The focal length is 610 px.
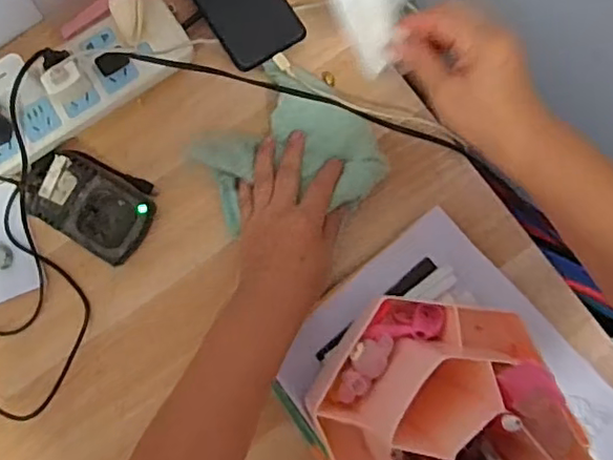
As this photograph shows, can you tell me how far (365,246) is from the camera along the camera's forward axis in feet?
1.873

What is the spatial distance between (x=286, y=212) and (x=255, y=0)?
208 mm

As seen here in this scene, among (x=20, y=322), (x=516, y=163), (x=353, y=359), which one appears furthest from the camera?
(x=20, y=322)

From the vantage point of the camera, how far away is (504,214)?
1.898 ft

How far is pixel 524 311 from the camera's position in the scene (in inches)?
22.31

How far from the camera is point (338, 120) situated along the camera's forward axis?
22.04 inches

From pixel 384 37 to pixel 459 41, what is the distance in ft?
0.183

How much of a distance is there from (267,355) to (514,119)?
232mm

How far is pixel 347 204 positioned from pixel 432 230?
75 mm

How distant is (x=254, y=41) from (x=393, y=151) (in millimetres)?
163

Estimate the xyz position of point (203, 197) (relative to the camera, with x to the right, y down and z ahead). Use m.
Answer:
(-0.098, -0.032, 0.570)

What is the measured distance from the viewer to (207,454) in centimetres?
40.3

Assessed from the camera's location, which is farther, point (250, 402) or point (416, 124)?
point (416, 124)

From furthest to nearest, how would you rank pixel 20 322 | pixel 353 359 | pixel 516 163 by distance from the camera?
pixel 20 322 > pixel 353 359 > pixel 516 163

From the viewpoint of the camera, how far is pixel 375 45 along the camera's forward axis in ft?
1.486

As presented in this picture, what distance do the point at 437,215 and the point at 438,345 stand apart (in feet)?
0.369

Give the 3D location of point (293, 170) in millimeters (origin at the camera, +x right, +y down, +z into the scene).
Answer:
(-12, -53, 529)

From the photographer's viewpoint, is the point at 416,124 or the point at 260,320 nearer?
the point at 260,320

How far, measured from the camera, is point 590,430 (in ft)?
1.875

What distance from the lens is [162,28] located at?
1.758 feet

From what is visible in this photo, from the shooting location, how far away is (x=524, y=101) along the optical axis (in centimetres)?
41.6

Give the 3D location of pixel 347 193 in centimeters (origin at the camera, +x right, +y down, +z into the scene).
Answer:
(3.4, -3.4, 54.5)
